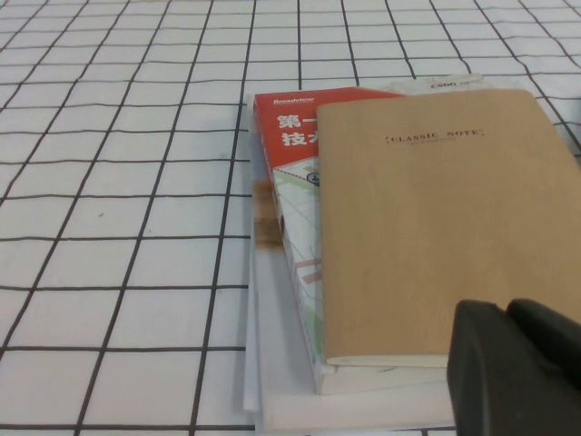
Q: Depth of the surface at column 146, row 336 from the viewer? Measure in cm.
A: 27.3
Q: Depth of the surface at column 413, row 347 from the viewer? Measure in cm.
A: 22.0
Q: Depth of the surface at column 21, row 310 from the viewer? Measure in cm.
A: 28.9
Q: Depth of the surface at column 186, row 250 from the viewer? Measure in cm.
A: 31.8
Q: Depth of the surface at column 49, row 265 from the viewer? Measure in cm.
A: 31.2
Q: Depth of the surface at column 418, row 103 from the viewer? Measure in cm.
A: 36.5
